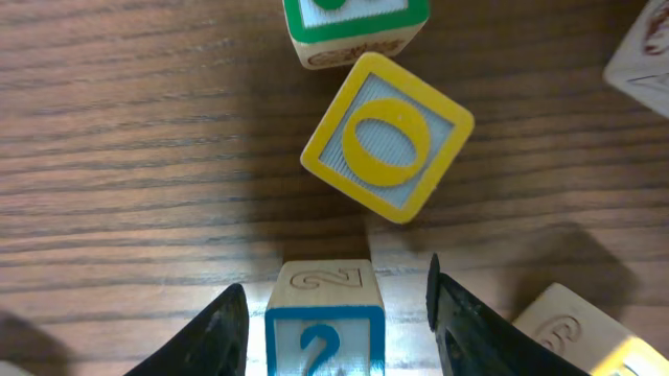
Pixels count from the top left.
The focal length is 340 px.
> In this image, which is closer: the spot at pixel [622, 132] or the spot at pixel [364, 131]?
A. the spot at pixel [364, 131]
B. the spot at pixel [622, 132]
A
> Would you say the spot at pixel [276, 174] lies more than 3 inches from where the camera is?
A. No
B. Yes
B
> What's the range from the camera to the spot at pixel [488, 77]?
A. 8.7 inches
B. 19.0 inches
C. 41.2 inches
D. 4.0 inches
D
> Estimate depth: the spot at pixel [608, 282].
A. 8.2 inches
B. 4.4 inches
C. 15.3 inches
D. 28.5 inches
B
